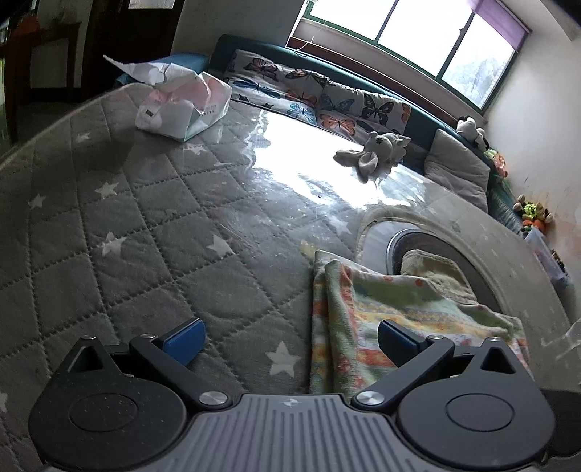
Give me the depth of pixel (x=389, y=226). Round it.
1 foot.
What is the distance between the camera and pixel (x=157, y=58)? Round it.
5 feet.
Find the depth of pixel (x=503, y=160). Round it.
6 feet.
